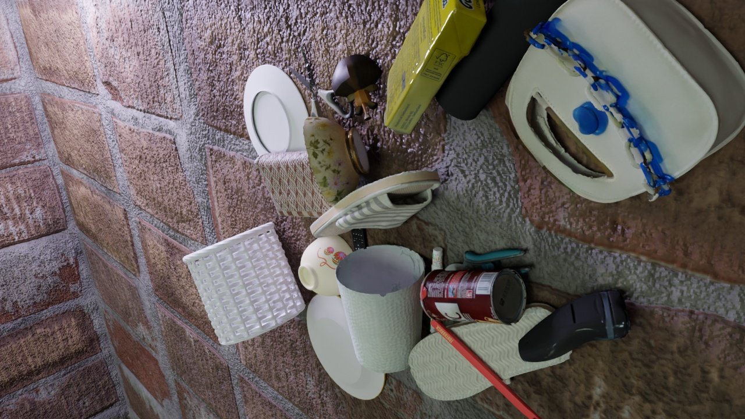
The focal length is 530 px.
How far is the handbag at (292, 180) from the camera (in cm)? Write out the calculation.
Edge pixels: (278, 152), (307, 217)
Actual size parallel to the image plane ≈ 12.6 cm
Size in pixels = √((307 − 278)² + (217 − 152)²) = 71 px
Depth = focal length × actual size ÷ size in pixels = 530 × 12.6 ÷ 71 = 94.1 cm
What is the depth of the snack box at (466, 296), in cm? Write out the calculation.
Edge pixels: (420, 296), (526, 296)
Actual size parallel to the image plane ≈ 13.7 cm
Size in pixels = 526 − 420 = 106 px
Depth = focal length × actual size ÷ size in pixels = 530 × 13.7 ÷ 106 = 68.5 cm
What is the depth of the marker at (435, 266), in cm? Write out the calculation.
Edge pixels: (436, 247), (435, 331)
Actual size parallel to the image plane ≈ 12.7 cm
Size in pixels = √((436 − 435)² + (331 − 247)²) = 84 px
Depth = focal length × actual size ÷ size in pixels = 530 × 12.7 ÷ 84 = 80.1 cm
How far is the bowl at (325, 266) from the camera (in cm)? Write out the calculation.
Edge pixels: (335, 235), (317, 294)
Actual size parallel to the image plane ≈ 11.0 cm
Size in pixels = √((335 − 317)² + (294 − 235)²) = 62 px
Depth = focal length × actual size ÷ size in pixels = 530 × 11.0 ÷ 62 = 94.0 cm
